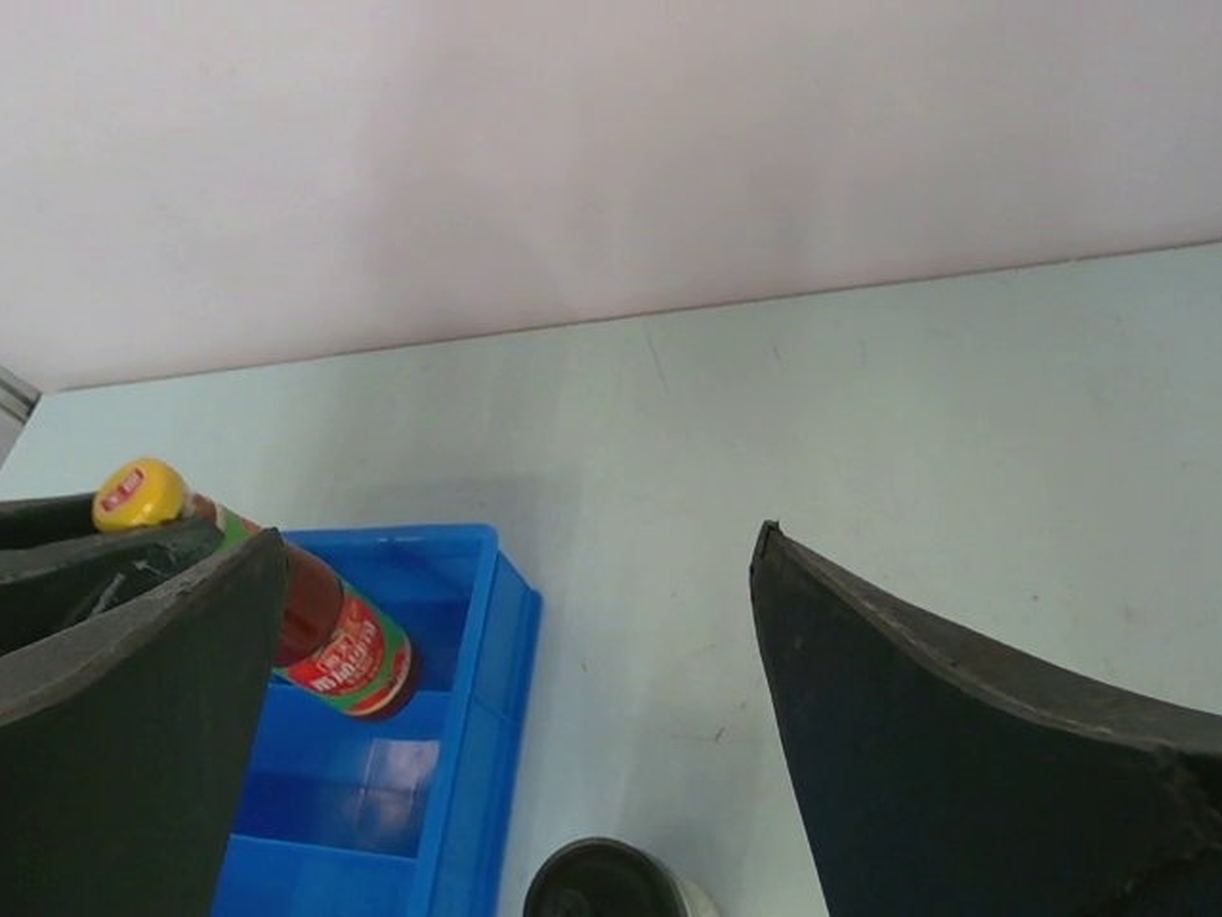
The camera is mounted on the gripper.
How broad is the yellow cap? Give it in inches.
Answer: About 1.3 inches.
